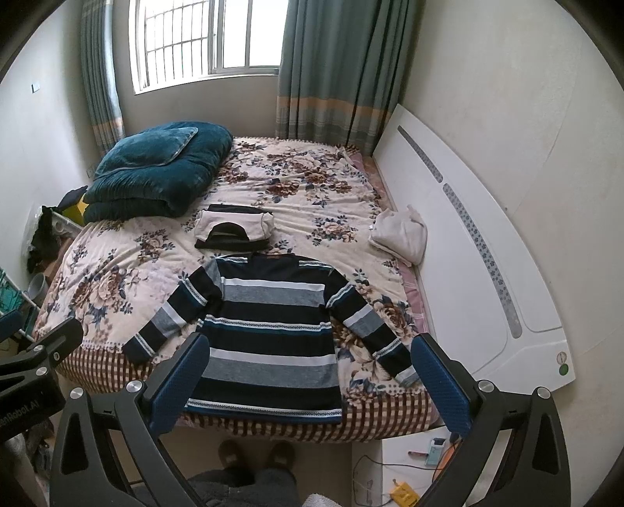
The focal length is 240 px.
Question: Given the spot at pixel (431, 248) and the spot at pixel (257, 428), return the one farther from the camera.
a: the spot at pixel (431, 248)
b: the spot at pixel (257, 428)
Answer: a

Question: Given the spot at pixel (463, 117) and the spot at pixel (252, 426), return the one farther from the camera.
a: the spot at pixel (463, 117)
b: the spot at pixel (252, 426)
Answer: a

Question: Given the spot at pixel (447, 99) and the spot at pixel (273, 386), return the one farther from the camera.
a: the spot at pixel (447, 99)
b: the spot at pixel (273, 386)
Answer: a

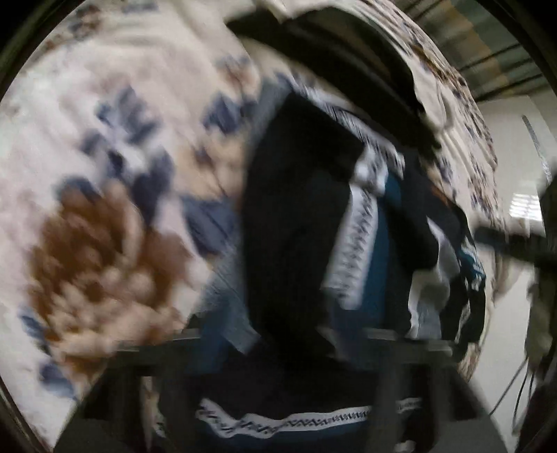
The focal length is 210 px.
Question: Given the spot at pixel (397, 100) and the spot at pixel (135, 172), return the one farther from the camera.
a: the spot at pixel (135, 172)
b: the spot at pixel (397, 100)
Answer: b

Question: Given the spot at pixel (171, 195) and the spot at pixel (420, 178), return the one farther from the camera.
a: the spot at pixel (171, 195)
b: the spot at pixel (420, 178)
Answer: b

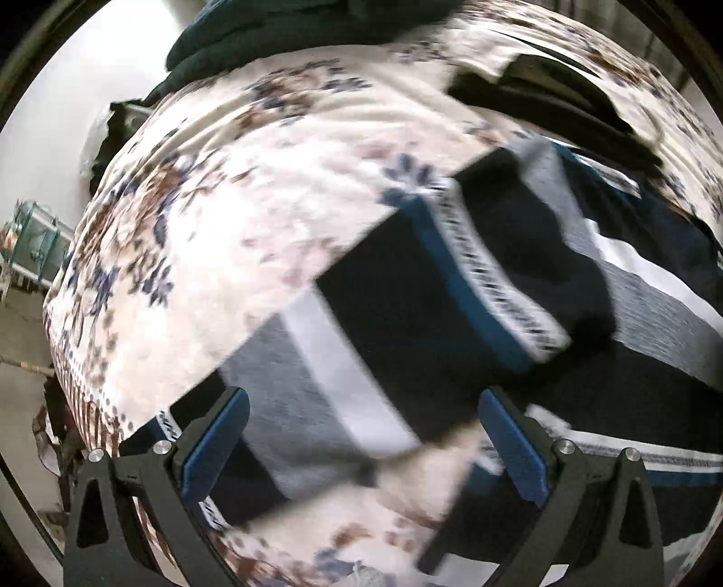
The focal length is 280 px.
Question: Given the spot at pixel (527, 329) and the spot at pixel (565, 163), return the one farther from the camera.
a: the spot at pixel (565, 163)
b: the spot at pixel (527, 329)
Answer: a

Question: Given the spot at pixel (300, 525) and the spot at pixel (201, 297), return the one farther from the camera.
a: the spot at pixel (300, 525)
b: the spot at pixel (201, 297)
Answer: b

